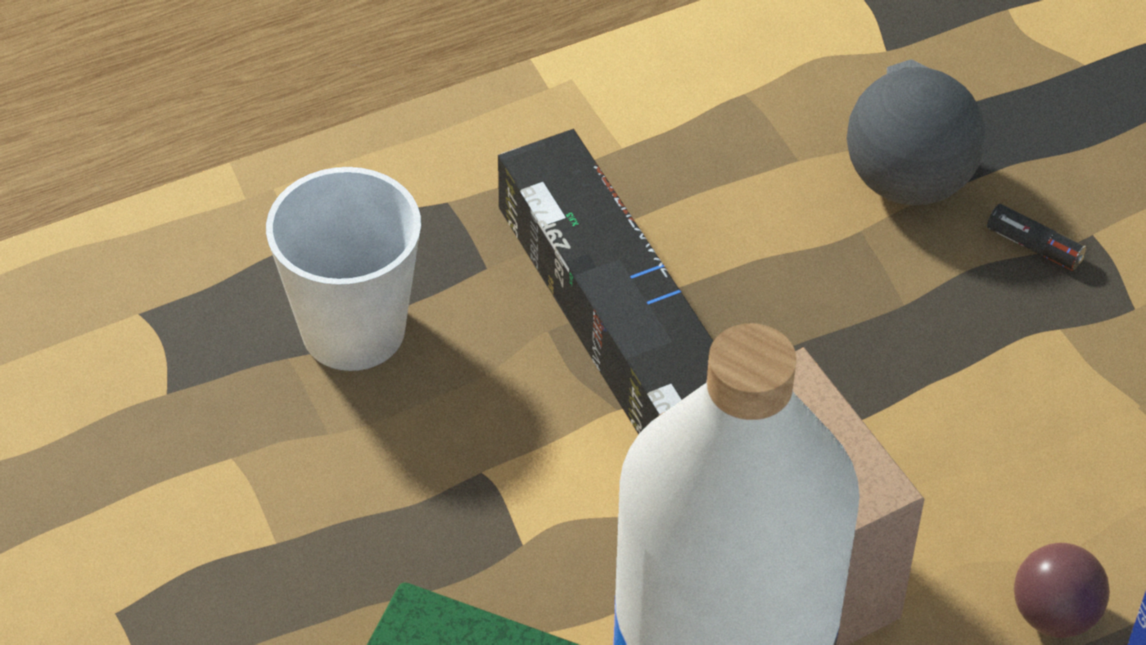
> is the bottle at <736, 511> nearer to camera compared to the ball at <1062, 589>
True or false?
true
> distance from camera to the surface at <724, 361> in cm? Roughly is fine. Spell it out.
eighty-eight centimetres
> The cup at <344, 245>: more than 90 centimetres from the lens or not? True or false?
true
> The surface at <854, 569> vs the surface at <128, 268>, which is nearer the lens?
the surface at <854, 569>
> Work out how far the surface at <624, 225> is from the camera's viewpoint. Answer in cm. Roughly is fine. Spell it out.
one hundred twenty-eight centimetres
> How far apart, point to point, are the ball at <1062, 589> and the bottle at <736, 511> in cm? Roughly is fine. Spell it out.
thirty centimetres
